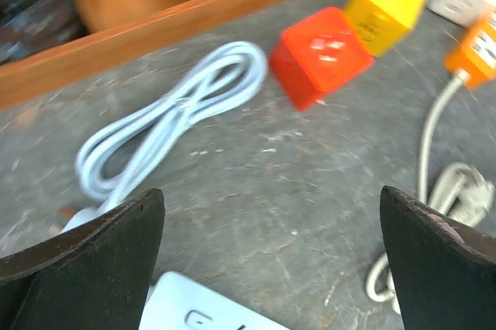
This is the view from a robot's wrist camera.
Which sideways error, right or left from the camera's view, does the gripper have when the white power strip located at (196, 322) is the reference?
right
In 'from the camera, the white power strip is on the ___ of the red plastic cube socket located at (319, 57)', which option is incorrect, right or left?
right
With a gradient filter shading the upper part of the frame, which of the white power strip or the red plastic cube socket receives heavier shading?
the red plastic cube socket
